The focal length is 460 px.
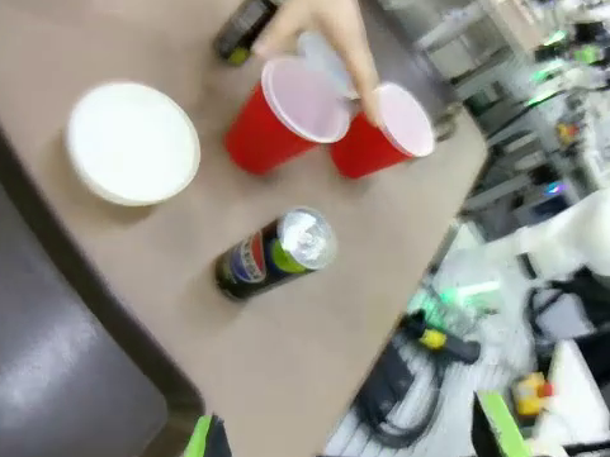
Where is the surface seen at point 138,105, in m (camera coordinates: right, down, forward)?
(-0.145, -0.107, 0.374)

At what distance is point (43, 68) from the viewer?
1.214 feet

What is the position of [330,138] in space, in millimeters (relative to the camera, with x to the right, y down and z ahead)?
(23, -84, 424)

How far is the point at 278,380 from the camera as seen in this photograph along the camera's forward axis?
42.1 cm

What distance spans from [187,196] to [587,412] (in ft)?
3.81

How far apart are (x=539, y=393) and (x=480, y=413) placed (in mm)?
950

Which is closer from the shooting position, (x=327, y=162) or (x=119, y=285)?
(x=119, y=285)

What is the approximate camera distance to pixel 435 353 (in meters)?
0.80

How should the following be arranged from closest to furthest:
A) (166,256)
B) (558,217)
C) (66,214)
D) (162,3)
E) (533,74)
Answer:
(66,214) → (166,256) → (162,3) → (558,217) → (533,74)

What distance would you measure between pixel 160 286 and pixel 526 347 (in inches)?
38.03

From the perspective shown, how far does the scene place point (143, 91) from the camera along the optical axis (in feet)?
1.24

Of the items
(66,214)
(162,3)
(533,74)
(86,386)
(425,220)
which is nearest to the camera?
(86,386)

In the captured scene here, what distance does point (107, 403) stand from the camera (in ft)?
1.03

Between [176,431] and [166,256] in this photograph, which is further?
[166,256]

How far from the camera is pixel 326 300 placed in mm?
494

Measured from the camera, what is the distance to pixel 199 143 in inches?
18.16

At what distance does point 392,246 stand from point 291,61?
0.28 meters

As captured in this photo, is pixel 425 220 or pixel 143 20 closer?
pixel 143 20

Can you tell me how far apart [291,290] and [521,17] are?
2143 mm

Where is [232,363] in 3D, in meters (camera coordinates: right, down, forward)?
(-0.066, 0.121, 0.398)

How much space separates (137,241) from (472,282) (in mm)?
701

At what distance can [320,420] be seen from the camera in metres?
0.43

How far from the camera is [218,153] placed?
1.547 ft
